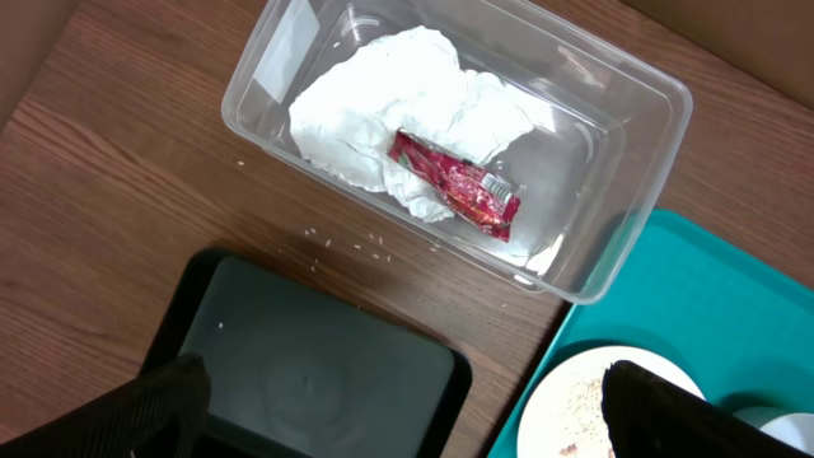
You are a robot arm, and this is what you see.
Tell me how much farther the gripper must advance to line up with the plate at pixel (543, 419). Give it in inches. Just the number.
8.0
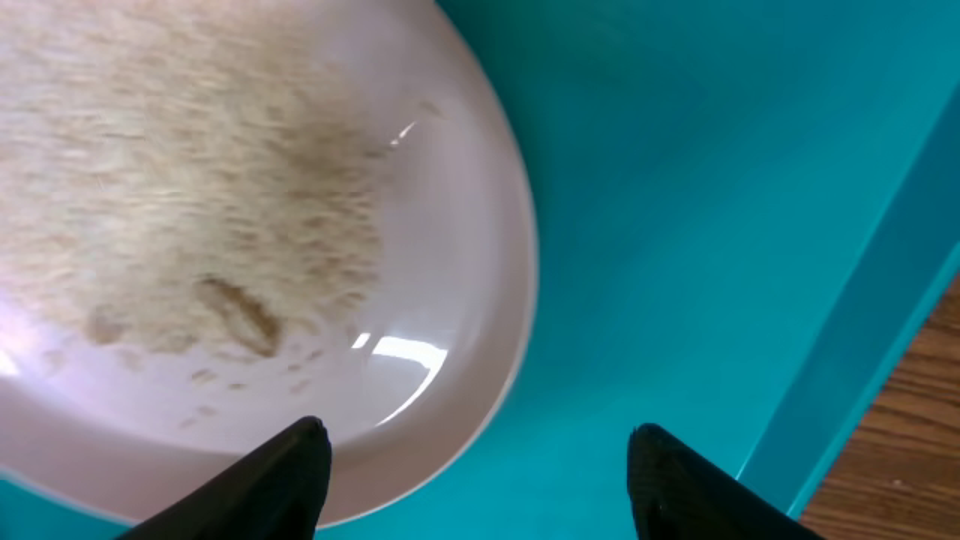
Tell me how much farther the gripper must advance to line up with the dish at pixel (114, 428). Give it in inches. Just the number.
2.0
